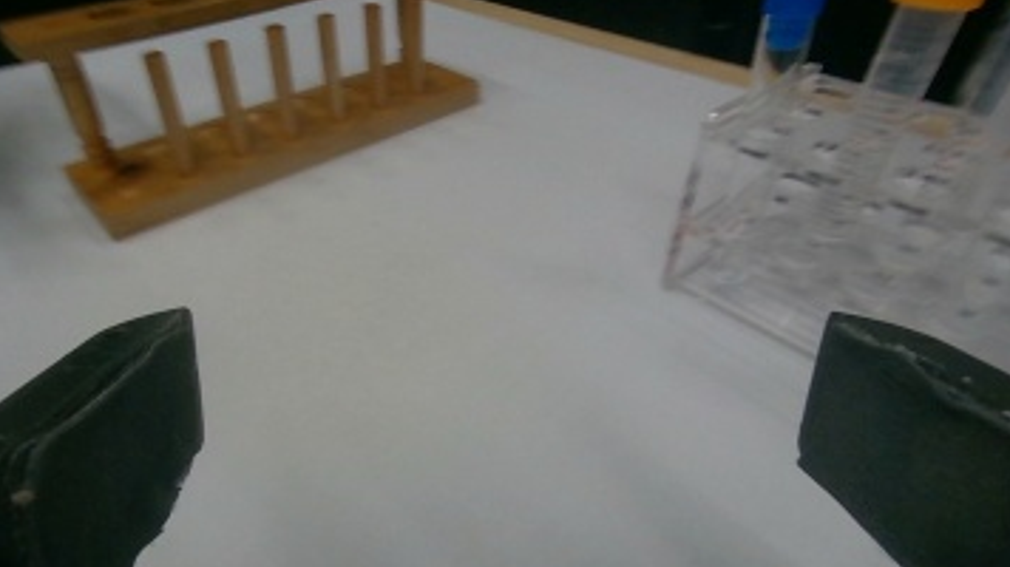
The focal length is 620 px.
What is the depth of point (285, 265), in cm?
26.7
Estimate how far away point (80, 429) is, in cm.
6.2
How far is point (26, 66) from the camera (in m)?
0.475
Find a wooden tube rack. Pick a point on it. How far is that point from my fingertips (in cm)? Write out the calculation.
Where the fingertips would meet: at (484, 332), depth: about 11.2 cm
Wooden tube rack: at (151, 180), depth: about 30.0 cm
Forward = object depth - fingertip depth = 30.0 - 11.2 = 18.8 cm
Right of the fingertips: about -14.7 cm
Down from the fingertips: about -6.4 cm
Straight-line distance = sqrt(forward^2 + right^2 + down^2) = sqrt(18.8^2 + (-14.7)^2 + (-6.4)^2) = 24.7 cm
